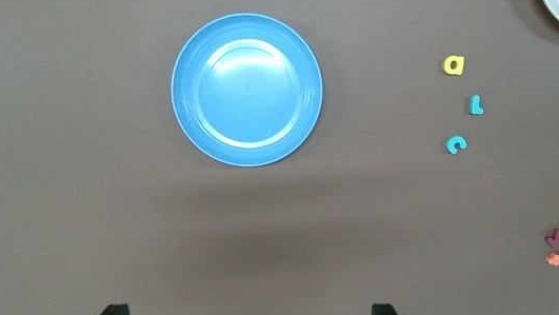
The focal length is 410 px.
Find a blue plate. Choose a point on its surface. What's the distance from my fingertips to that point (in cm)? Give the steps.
Where the fingertips would meet: pixel (252, 312), depth ≈ 16.4 cm
Blue plate: pixel (247, 75), depth ≈ 54.4 cm
Ahead = object depth - fingertip depth = 54.4 - 16.4 = 38.0 cm
Right of the fingertips ≈ -3.0 cm
Down from the fingertips ≈ -17.3 cm
Straight-line distance = √(ahead² + right² + down²) = √(38.0² + (-3.0)² + (-17.3)²) = 41.9 cm
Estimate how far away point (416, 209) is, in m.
0.580
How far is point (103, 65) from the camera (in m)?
0.547
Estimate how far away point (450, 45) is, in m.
0.544
